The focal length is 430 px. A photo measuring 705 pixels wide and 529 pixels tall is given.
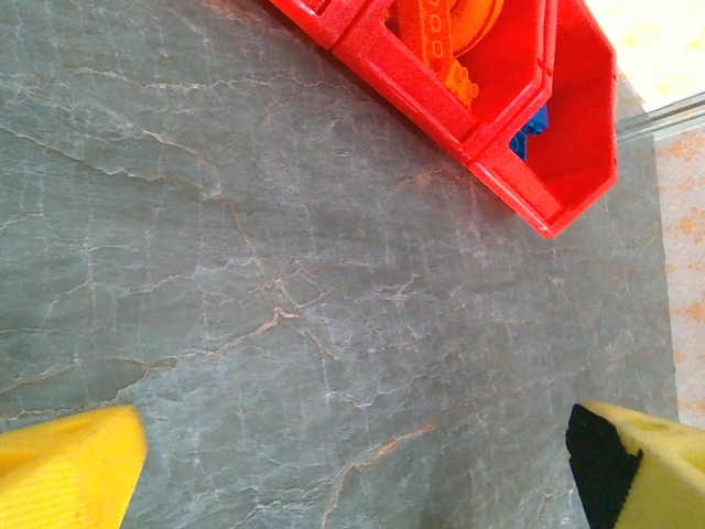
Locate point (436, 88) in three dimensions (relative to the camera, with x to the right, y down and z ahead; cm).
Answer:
(5.4, -10.7, 26.1)

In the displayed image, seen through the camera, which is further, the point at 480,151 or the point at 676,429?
the point at 480,151

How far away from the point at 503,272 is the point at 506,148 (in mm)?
112

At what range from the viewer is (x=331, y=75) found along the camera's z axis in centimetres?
26.8

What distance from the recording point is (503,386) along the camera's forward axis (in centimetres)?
34.0

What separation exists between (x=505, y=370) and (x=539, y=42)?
23.8 cm

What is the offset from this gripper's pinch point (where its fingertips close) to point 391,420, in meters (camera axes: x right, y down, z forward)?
(0.026, 0.059, 0.167)

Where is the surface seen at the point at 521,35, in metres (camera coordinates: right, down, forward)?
(0.118, -0.156, 0.291)

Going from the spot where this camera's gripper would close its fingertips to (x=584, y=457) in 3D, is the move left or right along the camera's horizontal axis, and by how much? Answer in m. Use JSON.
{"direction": "right", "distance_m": 0.047}

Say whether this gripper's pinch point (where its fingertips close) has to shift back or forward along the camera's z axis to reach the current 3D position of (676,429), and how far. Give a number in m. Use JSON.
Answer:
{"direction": "back", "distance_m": 0.019}

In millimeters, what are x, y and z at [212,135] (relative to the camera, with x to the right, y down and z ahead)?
(-66, -64, 212)

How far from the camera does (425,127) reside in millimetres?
274

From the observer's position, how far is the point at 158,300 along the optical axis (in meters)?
0.185

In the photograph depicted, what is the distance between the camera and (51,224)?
0.164 meters

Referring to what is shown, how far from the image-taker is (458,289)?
320 millimetres

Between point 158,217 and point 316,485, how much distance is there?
6.05 inches

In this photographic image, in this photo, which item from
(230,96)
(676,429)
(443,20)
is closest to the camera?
(676,429)

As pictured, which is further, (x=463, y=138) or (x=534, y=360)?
(x=534, y=360)

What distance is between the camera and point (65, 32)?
17.6cm

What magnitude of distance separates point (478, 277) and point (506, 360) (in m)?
0.072

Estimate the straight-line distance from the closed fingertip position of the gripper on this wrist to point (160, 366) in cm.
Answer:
12.0

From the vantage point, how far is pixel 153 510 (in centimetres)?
17.3

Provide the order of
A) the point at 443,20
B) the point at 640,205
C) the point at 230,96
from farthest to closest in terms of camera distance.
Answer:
the point at 640,205 > the point at 443,20 > the point at 230,96

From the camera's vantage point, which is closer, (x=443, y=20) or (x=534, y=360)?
(x=443, y=20)

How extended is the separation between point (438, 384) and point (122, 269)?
20.7 centimetres

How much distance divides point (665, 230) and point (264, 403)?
0.771 m

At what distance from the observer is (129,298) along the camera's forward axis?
0.585 ft
